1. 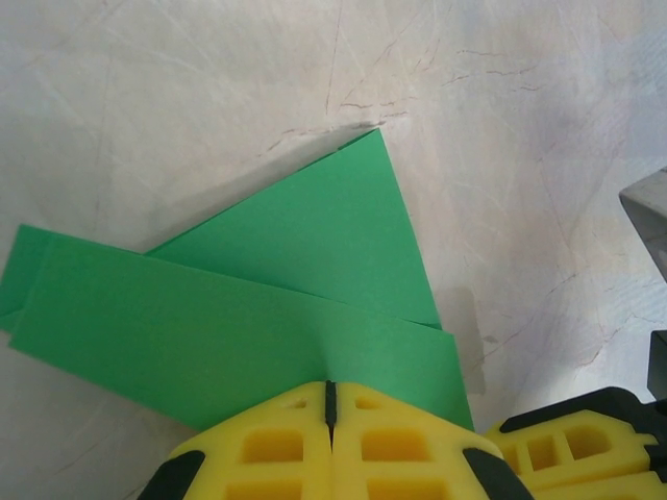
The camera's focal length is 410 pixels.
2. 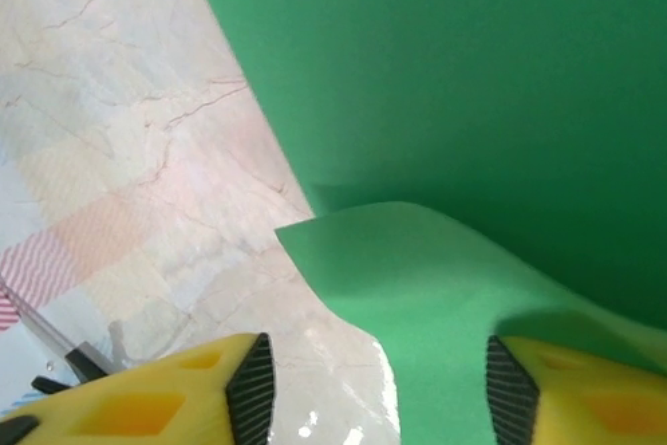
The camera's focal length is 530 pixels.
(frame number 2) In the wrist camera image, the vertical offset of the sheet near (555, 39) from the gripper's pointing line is 0.058 meters up.
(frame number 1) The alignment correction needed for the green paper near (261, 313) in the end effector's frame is 0.014 meters left and 0.026 meters up.
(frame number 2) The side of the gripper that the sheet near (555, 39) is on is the right.
